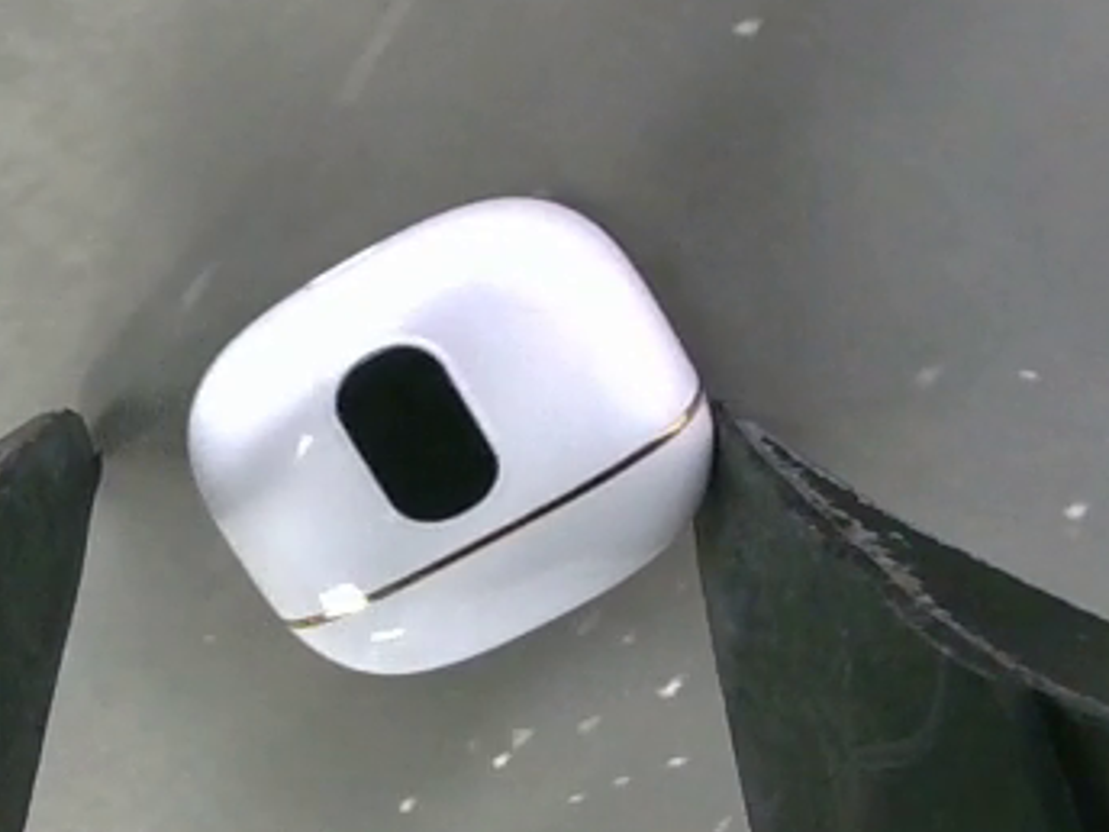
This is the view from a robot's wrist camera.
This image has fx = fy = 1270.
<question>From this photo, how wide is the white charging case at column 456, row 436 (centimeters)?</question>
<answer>Probably around 5.0 centimeters.</answer>
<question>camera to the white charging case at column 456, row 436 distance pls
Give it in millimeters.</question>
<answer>126 millimeters or so.</answer>
